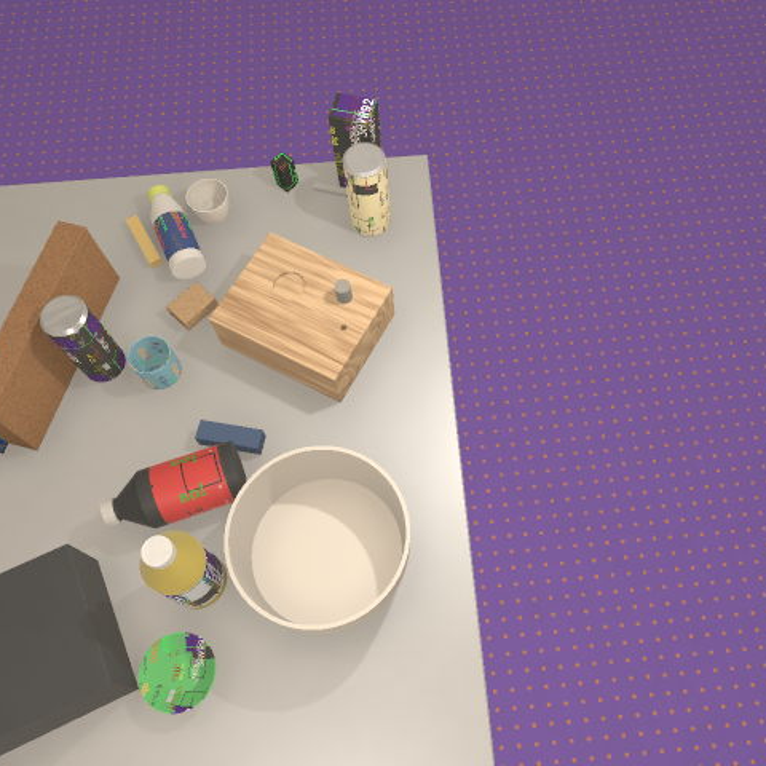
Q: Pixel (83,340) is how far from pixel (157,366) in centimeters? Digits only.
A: 11.5
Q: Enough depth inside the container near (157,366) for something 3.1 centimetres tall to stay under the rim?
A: Yes.
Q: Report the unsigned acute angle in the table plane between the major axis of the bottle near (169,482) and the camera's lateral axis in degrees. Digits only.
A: 18
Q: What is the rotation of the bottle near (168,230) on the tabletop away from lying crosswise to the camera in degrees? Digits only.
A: 66
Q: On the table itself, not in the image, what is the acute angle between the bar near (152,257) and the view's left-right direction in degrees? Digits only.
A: 60
